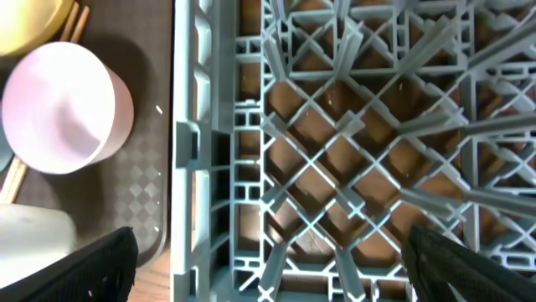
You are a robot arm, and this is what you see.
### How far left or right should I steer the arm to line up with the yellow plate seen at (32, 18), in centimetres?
26.3 centimetres left

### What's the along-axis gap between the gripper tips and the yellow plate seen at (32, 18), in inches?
10.3 inches

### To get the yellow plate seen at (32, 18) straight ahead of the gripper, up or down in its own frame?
up

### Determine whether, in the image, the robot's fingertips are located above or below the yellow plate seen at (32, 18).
below

